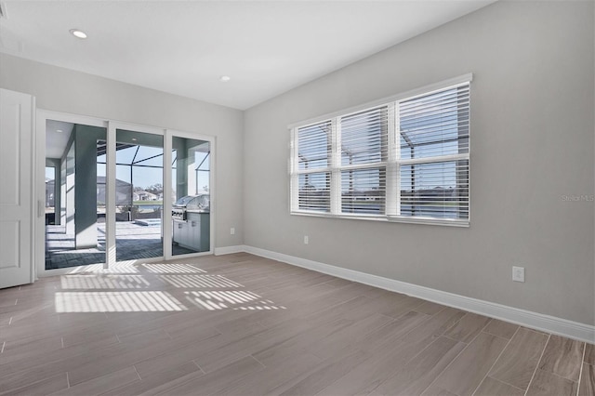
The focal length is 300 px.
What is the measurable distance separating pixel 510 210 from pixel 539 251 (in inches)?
14.8

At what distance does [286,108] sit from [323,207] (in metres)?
1.79

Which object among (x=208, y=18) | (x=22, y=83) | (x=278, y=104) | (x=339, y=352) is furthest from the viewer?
(x=278, y=104)

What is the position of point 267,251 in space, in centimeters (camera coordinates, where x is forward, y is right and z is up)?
(524, -53, -94)

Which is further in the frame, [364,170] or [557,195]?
[364,170]

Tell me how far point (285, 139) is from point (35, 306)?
12.1 feet

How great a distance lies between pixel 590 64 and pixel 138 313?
4184mm

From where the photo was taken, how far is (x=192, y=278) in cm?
392

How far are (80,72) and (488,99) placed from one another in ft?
16.4

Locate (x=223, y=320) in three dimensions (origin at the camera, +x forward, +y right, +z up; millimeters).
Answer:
(2600, -643, -1064)

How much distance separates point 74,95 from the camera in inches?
161

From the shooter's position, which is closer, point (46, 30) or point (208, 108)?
point (46, 30)

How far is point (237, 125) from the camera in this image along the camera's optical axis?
19.0ft

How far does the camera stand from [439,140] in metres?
3.03

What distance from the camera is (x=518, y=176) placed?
251cm

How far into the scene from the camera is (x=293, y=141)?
480cm

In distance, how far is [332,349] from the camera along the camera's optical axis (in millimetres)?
2080

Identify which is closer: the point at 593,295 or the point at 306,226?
the point at 593,295

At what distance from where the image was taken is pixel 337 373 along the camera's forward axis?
5.93ft

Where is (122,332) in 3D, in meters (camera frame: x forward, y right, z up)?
(2.36, -1.38, -1.06)

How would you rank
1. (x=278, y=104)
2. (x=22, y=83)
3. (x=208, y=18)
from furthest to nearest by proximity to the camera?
(x=278, y=104) → (x=22, y=83) → (x=208, y=18)

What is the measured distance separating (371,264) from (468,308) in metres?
1.11

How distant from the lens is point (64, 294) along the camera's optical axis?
325 cm
